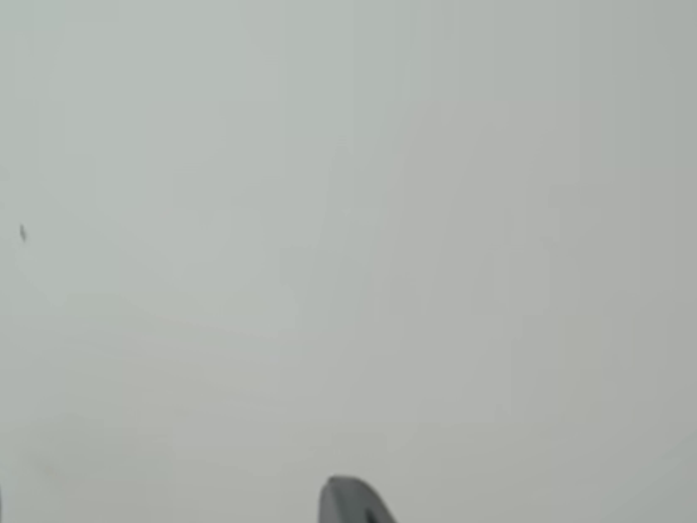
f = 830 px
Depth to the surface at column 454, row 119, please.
0.482 metres
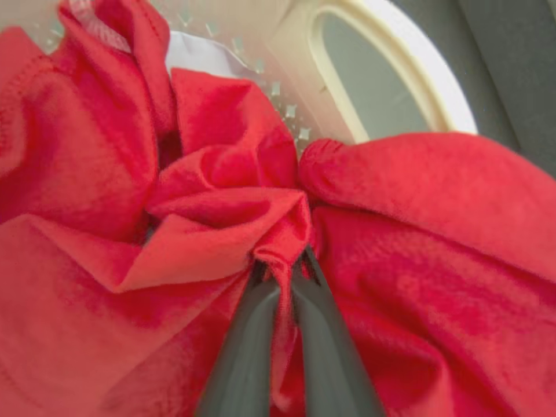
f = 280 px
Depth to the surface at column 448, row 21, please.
0.255 metres
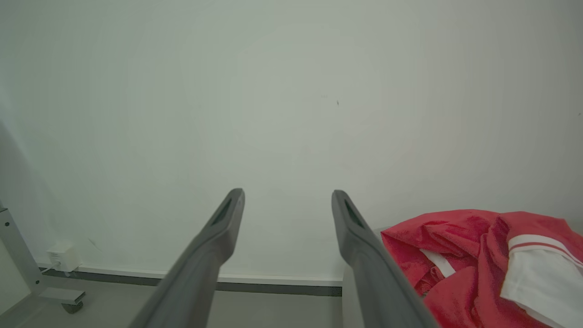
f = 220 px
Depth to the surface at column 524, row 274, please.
0.201 metres
